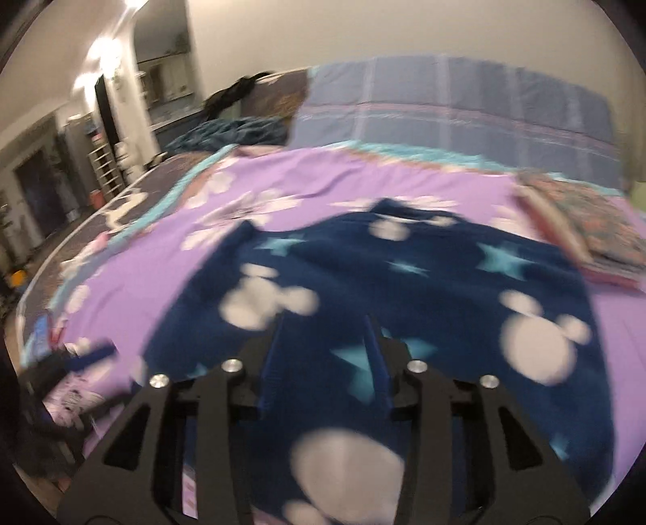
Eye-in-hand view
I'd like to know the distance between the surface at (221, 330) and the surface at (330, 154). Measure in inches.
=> roughly 24.4 in
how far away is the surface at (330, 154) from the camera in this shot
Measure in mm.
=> Maybe 679 mm.
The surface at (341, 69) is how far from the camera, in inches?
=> Approximately 34.0 in.
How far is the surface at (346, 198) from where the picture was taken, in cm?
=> 56.6 cm, roughly.
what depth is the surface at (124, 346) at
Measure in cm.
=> 24.3 cm, roughly.
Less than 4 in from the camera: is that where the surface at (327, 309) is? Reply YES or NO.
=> NO
